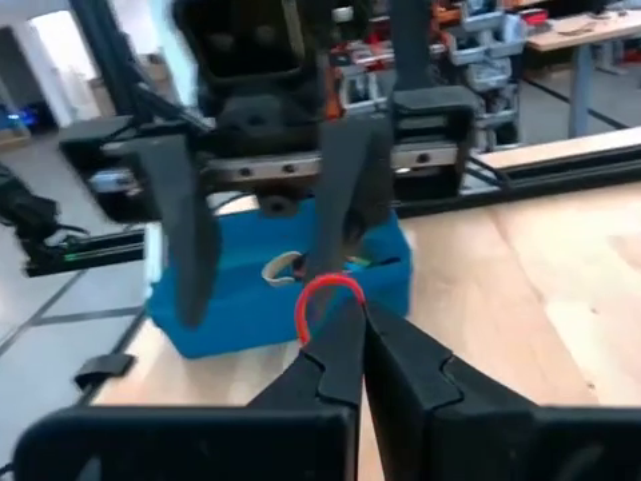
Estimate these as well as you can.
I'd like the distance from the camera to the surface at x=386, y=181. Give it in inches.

7.4 in

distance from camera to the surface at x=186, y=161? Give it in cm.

17.5 cm

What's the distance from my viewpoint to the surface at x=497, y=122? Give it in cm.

204.6 cm

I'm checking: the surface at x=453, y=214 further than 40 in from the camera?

No

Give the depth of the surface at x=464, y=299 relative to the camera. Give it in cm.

41.0 cm

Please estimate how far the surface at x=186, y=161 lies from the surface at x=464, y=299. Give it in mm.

315 mm

